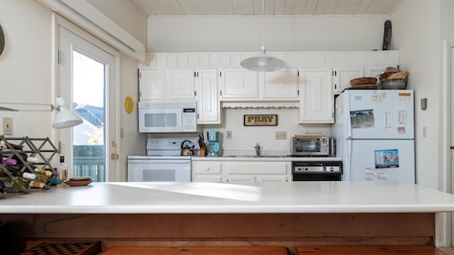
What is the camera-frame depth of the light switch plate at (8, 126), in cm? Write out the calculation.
Opposite edges: (7, 117), (8, 135)
Physical size parallel to the image plane ≈ 11.7 cm
Size in pixels = √((8 − 7)² + (135 − 117)²) = 18 px
Focal length ≈ 280 px
Distance = focal length × physical size / size in pixels = 280 × 11.7 / 18 = 182.0 cm
